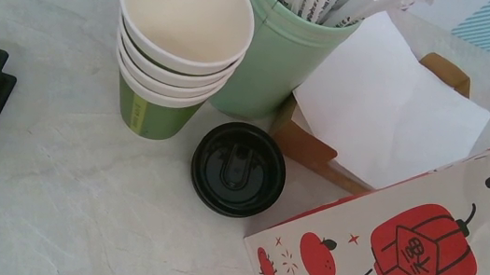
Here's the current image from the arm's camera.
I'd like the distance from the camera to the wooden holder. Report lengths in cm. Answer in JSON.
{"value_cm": 41.7}

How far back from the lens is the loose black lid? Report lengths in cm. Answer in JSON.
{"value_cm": 36.1}

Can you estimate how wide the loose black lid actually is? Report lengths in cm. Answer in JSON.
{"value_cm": 9.1}

